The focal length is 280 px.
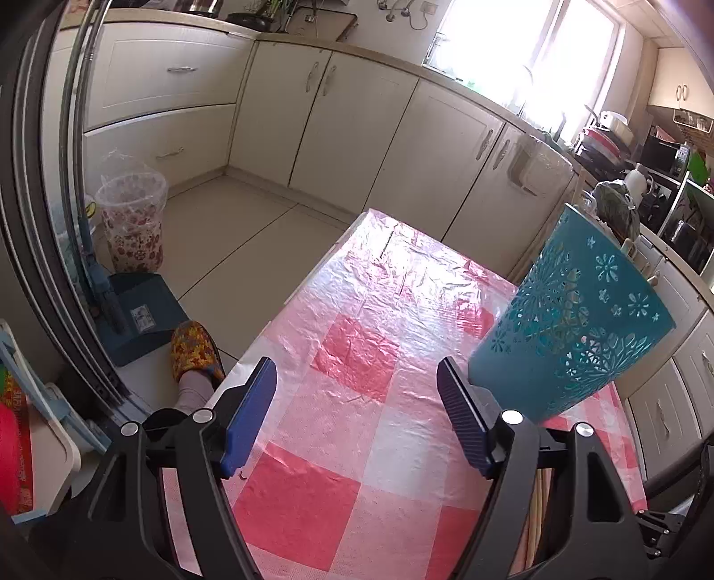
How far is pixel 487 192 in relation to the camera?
37.61 inches

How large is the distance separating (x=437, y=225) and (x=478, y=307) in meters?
0.884

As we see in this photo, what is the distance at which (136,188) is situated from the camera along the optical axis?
0.566m

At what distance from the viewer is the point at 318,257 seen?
1.000 metres

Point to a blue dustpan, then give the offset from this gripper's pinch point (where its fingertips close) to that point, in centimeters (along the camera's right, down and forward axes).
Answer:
(139, 317), offset (-54.1, 3.4, 40.1)

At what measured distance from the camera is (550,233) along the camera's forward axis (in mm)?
899

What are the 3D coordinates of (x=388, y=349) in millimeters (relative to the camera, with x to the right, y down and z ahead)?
(25, 44, 200)

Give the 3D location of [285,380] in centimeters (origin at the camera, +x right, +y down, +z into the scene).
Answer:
(-4.0, 5.3, 15.1)

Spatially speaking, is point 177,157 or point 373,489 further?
point 177,157

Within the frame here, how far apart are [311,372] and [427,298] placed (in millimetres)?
151

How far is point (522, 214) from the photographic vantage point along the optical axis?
952mm

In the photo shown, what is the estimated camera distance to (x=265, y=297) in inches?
30.45

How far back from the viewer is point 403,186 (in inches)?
41.22

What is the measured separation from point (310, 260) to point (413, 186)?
0.508 metres

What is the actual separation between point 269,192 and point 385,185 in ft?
1.836

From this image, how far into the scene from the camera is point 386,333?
8.31 inches

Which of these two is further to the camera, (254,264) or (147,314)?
(254,264)

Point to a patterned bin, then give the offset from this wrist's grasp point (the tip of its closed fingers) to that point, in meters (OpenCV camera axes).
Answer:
(132, 223), offset (-0.543, -0.197, 0.363)

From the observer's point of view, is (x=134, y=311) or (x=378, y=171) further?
(x=378, y=171)
